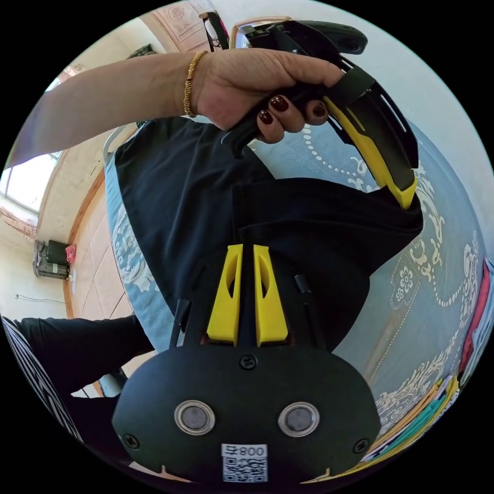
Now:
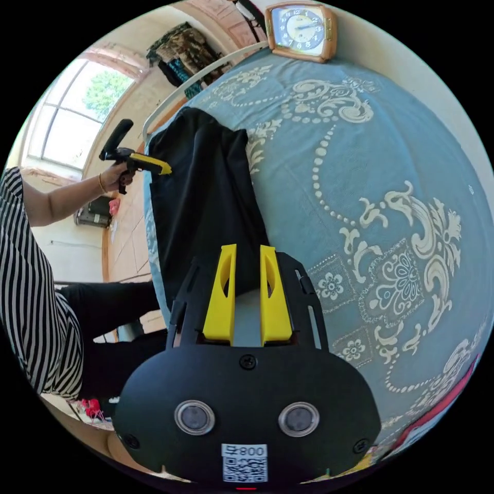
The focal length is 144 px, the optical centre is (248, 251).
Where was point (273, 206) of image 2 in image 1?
[281, 174]
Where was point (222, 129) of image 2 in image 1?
[202, 126]
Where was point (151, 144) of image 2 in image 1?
[118, 153]
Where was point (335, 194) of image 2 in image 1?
[330, 158]
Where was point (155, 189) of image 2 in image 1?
[125, 196]
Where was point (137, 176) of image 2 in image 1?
[91, 217]
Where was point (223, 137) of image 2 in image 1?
[205, 131]
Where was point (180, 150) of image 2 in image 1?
[153, 153]
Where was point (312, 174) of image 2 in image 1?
[306, 147]
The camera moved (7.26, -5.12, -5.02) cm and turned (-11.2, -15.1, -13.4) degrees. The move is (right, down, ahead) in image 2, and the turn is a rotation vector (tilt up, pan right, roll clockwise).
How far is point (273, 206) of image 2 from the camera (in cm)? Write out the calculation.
Same point in image 1: (281, 174)
Lens distortion: too large to triangulate
Estimated depth ≈ 17.4 cm
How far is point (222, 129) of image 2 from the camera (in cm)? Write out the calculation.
Same point in image 1: (202, 126)
Lens distortion: too large to triangulate
Estimated depth ≈ 21.4 cm
